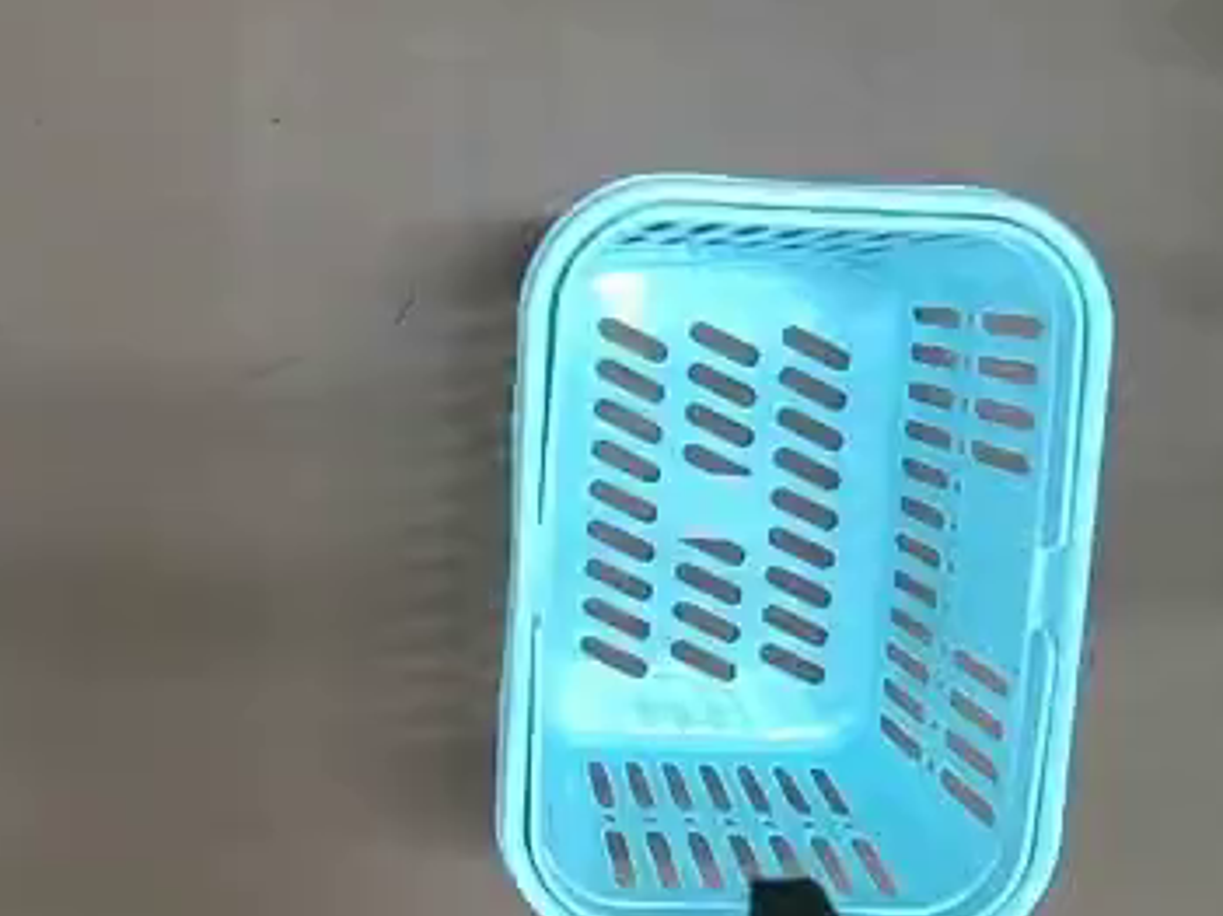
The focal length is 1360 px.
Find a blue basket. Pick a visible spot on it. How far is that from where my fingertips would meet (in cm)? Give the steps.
Where the fingertips would meet: pixel (363, 893), depth ≈ 15.6 cm
Blue basket: pixel (819, 403), depth ≈ 60.9 cm
Forward = object depth − fingertip depth = 60.9 − 15.6 = 45.3 cm
Right of the fingertips ≈ 18.0 cm
Down from the fingertips ≈ -6.1 cm
Distance = √(forward² + right² + down²) = √(45.3² + 18.0² + (-6.1)²) = 49.1 cm
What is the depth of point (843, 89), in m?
0.592
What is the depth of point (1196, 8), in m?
0.589
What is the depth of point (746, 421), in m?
0.609
